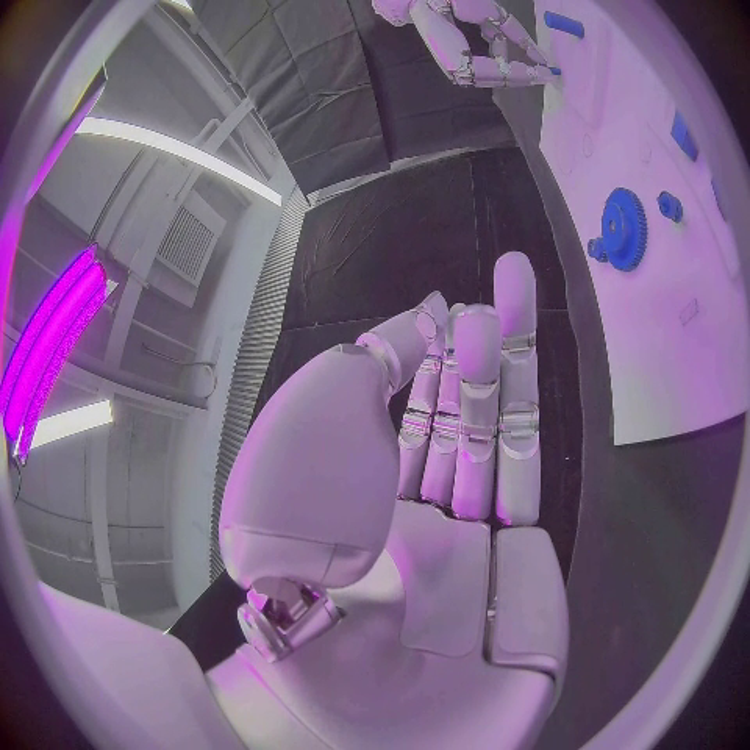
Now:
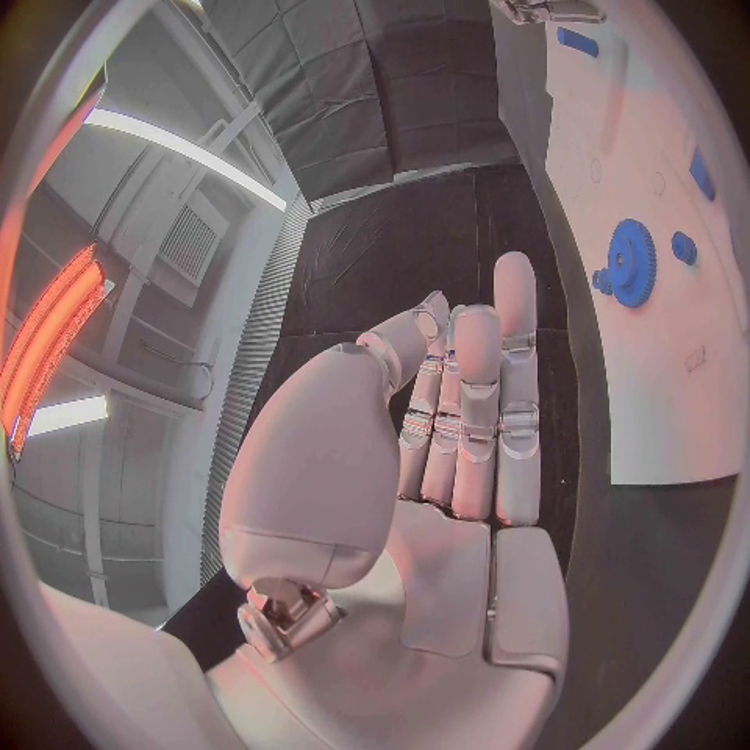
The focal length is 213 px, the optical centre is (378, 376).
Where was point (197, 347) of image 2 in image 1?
[199, 347]
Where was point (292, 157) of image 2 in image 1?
[288, 150]
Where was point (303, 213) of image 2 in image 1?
[300, 206]
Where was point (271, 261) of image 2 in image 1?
[269, 256]
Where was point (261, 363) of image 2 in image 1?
[264, 358]
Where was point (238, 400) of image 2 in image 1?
[241, 396]
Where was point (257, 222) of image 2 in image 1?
[253, 218]
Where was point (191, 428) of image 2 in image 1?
[196, 428]
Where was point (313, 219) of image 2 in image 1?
[310, 211]
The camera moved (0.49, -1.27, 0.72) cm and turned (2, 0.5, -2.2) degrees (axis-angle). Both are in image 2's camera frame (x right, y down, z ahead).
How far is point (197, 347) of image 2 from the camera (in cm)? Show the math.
Same point in image 1: (199, 347)
Lens distortion: too large to triangulate
Depth by eye ≈ 164.4 cm
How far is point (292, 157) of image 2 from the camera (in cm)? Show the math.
Same point in image 1: (288, 150)
Lens distortion: too large to triangulate
Depth by eye ≈ 100.7 cm
